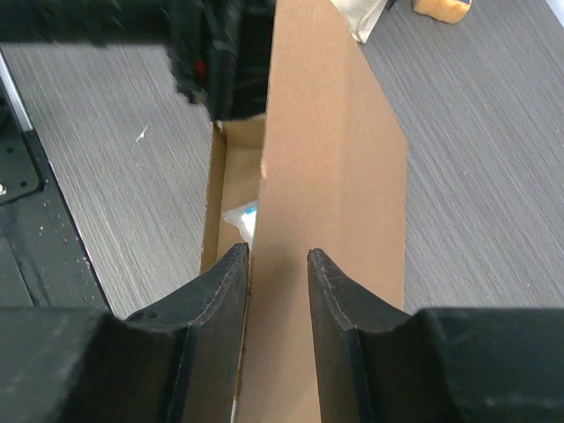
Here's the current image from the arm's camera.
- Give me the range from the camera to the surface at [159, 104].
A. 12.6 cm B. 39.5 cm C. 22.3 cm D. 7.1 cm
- B
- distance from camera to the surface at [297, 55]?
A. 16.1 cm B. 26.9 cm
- A
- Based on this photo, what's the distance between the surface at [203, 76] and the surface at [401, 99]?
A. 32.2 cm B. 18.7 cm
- A
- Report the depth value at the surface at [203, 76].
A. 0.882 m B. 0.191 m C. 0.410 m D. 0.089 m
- B
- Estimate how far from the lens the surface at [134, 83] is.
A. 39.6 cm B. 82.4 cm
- A
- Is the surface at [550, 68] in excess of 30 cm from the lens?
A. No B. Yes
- B
